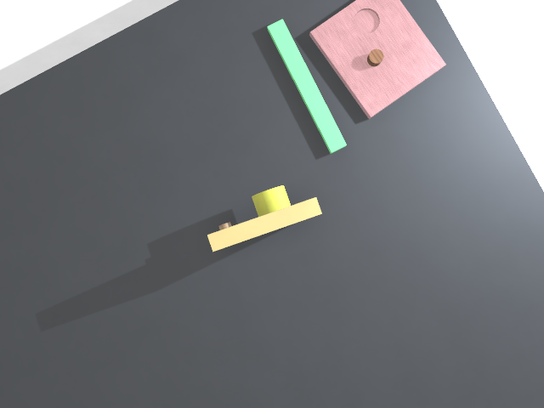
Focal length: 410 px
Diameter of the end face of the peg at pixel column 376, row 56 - 2.2 cm
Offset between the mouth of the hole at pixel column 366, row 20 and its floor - 0.4 cm
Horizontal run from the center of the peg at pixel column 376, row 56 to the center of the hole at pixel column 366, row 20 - 6.2 cm
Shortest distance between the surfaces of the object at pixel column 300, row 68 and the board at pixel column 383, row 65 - 2.9 cm
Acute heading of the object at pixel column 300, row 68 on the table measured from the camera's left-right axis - 63°
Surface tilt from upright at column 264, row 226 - 90°
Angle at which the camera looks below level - 88°
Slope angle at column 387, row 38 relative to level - 0°
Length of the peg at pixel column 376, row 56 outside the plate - 1.3 cm
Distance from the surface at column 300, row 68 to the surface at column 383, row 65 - 12.9 cm
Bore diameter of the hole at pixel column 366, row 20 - 4.0 cm
